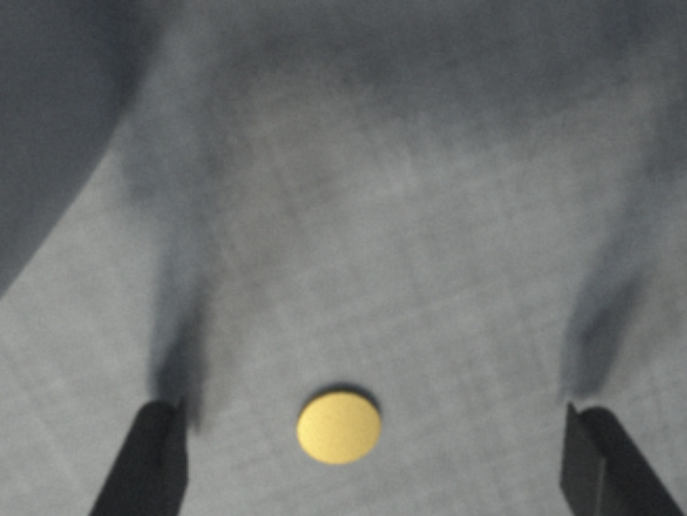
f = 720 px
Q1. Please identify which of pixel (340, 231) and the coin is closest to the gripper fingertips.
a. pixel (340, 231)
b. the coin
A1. b.

